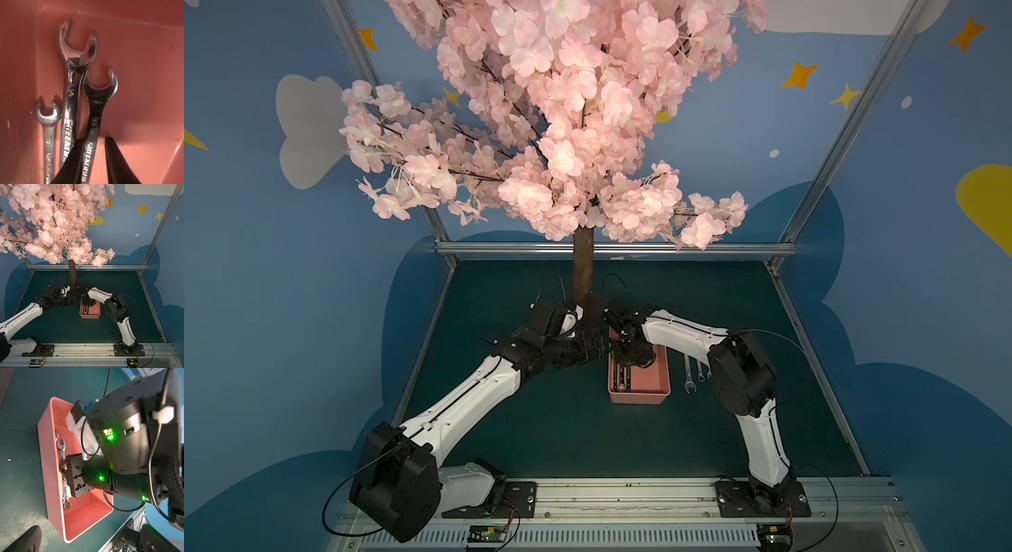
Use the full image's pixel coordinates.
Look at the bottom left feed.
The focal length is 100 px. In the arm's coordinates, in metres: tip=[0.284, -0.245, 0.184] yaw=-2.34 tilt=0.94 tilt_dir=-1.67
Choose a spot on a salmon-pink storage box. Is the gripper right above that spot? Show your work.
Salmon-pink storage box: pixel (50, 489)
Spot straight below the gripper: (31, 493)
Offset right in the image ≈ 0.019 m
Offset up in the image ≈ 0.011 m
Image right, in the arm's axes = (cos(yaw), sin(yaw)) = (cos(-2.34), sin(-2.34)) = (-0.696, -0.718)
Image up, in the arm's axes = (-sin(yaw), cos(yaw)) = (0.718, -0.696)
Move = offset right × image right + offset up × image up = 0.019 × (-0.696, -0.718) + 0.011 × (0.718, -0.696) = (-0.005, -0.021) m
Goal = tip + move = (0.284, -0.245) + (-0.005, -0.021) = (0.279, -0.266) m
Distance to move = √((-0.005)² + (-0.021)²) = 0.022 m
Lined up (within 0.02 m)? 0.022 ≥ 0.02, so no
